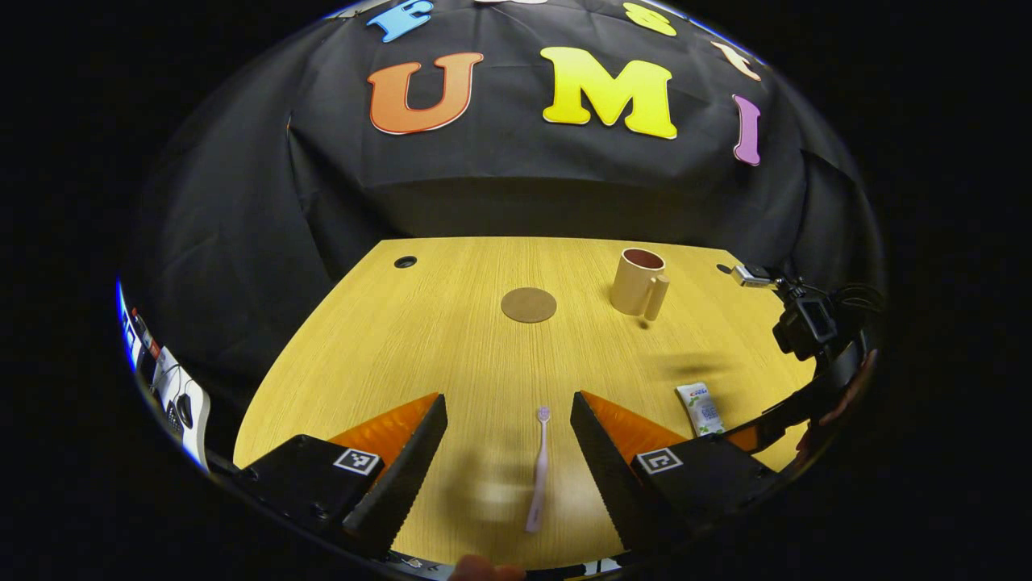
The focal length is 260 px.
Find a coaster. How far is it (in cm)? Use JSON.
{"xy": [527, 306], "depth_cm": 43.9}
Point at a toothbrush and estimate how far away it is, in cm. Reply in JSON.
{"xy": [540, 472], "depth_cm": 19.9}
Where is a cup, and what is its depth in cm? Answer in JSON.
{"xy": [638, 282], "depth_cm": 37.8}
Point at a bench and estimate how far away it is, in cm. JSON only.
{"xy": [388, 339], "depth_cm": 35.9}
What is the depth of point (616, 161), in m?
0.558
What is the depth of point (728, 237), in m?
0.678
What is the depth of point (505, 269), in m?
0.553
